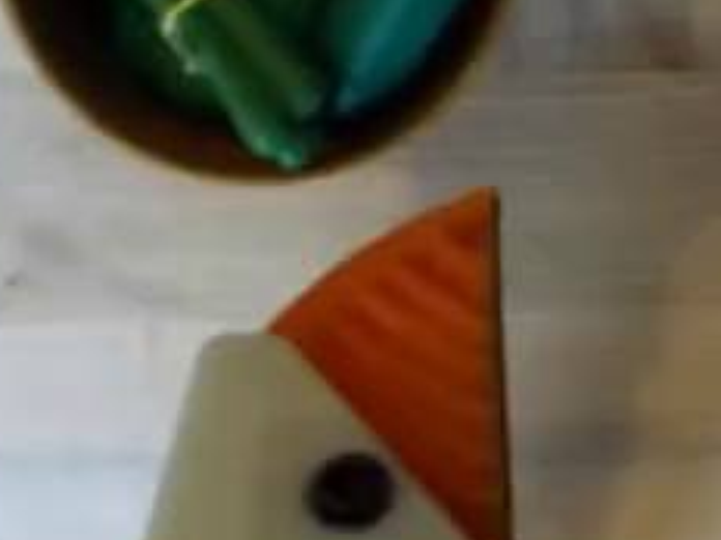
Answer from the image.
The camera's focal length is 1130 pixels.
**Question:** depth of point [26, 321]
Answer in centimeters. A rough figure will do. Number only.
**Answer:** 43

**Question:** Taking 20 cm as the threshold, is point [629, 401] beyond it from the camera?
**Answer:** yes

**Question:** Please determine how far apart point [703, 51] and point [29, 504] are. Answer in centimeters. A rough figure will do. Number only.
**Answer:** 30

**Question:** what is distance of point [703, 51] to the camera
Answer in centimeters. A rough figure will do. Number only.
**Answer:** 40

